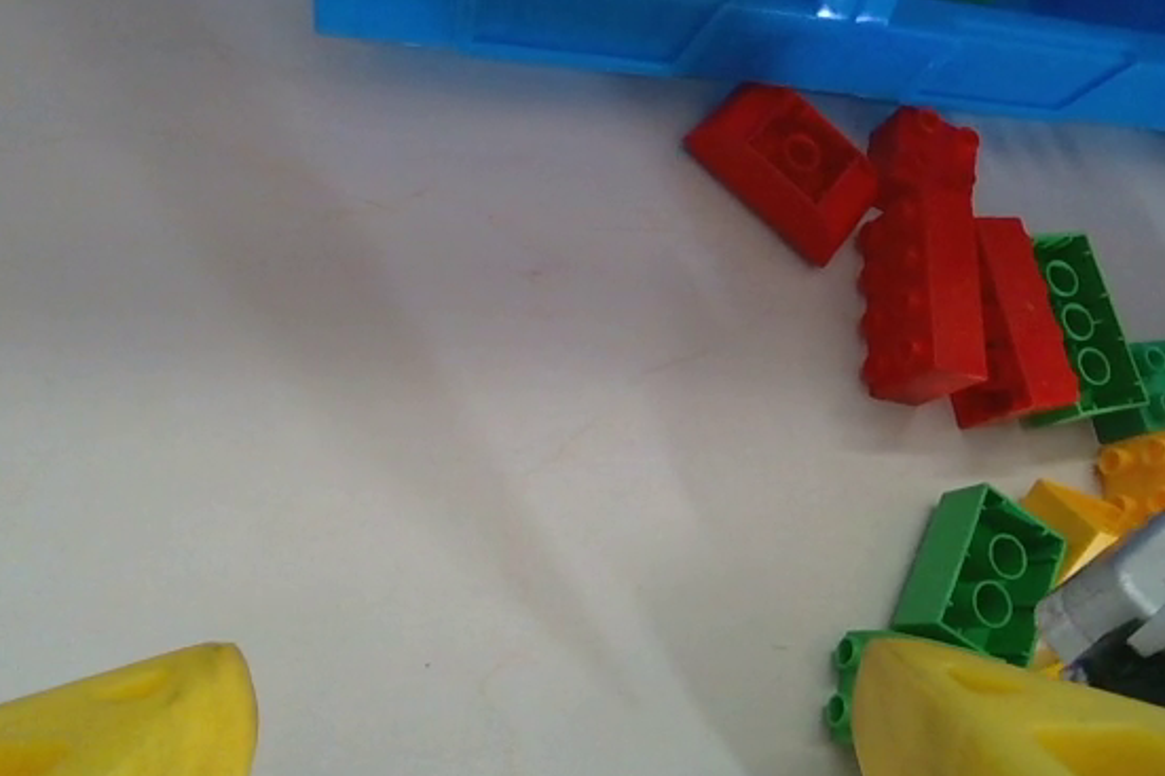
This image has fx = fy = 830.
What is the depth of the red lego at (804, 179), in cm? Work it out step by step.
True span ≈ 5.8 cm
Opposite edges: (723, 106), (855, 225)
Span in the image = √((855 − 723)² + (225 − 106)²) = 178 px
Distance from the camera = focal length × true span ÷ span in the image = 830 × 5.8 ÷ 178 = 27.0 cm
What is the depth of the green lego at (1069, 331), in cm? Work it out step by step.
True span ≈ 6.5 cm
Opposite edges: (1049, 235), (1088, 415)
Span in the image = √((1088 − 1049)² + (415 − 235)²) = 184 px
Distance from the camera = focal length × true span ÷ span in the image = 830 × 6.5 ÷ 184 = 29.3 cm
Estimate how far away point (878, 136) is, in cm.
29.7
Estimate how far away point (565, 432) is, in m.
0.240
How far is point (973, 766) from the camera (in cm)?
6.9
